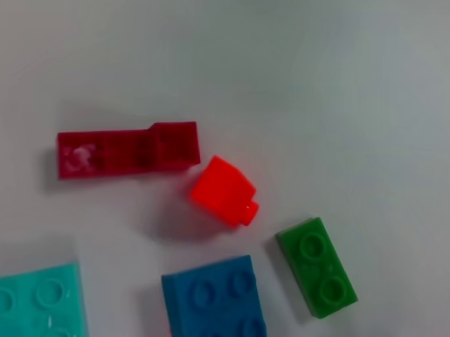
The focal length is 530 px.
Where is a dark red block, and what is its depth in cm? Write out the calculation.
Location: (128, 151)
Edge pixels: (57, 155), (198, 145)
Apparent span = √((198 − 57)² + (155 − 145)²) = 141 px
Actual span ≈ 4.8 cm
Distance from the camera = focal length × actual span / apparent span = 530 × 4.8 / 141 = 18.0 cm
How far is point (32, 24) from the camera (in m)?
0.201
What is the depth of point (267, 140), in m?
0.201
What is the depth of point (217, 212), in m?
0.166
